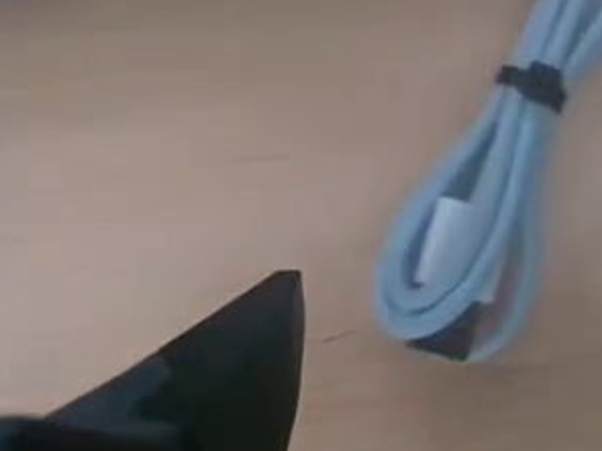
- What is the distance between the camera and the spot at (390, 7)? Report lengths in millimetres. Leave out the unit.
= 134
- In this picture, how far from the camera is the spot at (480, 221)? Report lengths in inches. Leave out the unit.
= 4.6
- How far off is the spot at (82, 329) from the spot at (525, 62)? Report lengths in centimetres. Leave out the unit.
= 10.6
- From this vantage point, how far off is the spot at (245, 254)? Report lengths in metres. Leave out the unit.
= 0.142
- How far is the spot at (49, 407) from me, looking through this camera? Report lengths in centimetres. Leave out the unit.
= 15.2
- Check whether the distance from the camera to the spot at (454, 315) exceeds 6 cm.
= yes
